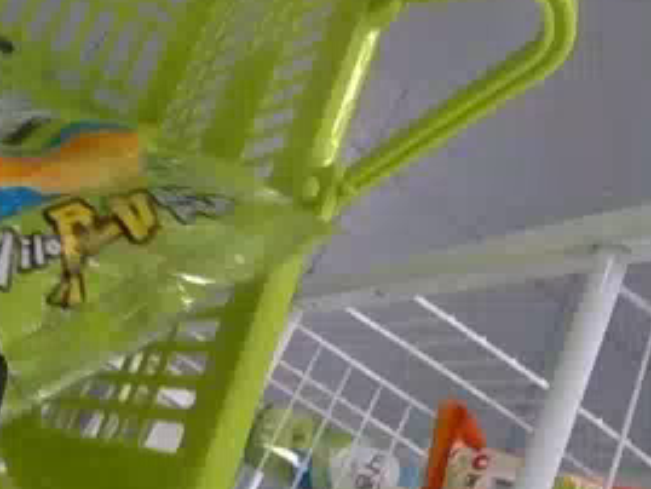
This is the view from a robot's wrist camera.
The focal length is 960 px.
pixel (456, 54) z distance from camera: 1.538 m
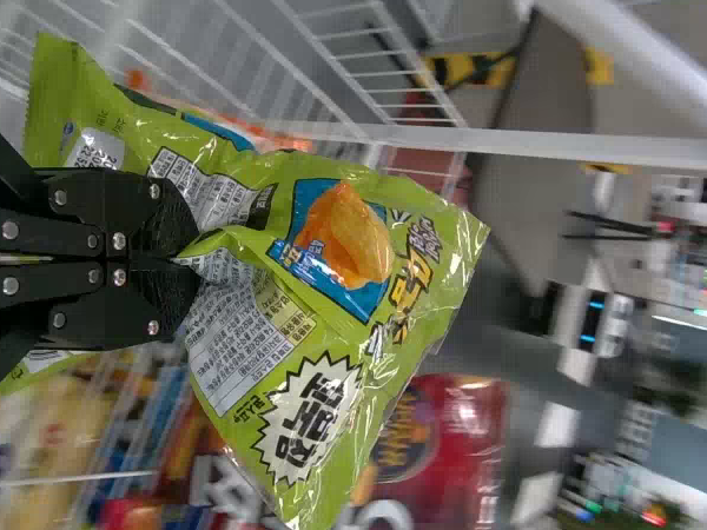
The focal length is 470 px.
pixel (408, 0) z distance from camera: 1.857 m
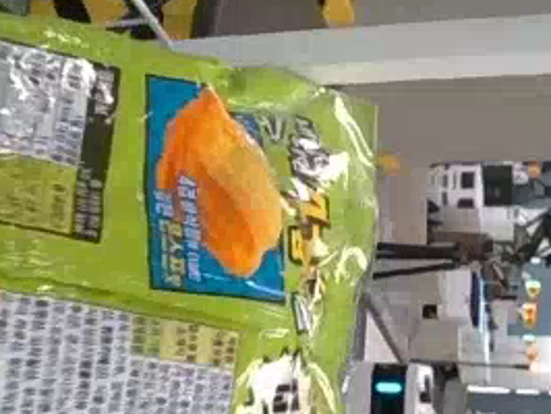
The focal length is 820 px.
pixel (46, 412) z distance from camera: 0.209 m
